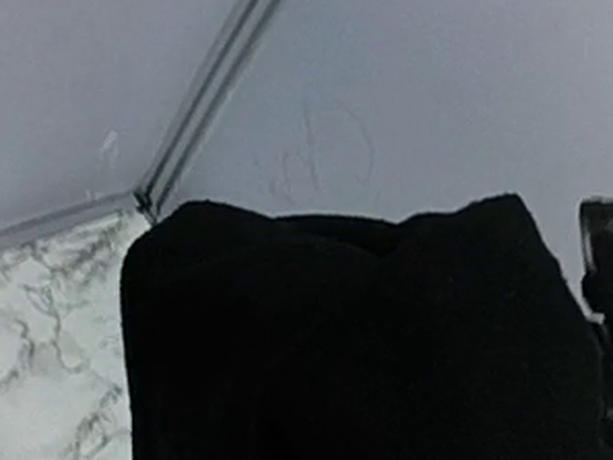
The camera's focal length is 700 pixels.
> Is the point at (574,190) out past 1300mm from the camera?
No
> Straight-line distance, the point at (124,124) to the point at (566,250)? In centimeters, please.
~45.9cm
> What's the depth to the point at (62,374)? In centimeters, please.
~59.6cm
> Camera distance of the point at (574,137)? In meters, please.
~0.568m
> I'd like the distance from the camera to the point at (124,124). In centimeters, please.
~71.2cm
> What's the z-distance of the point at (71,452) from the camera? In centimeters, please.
~54.5cm
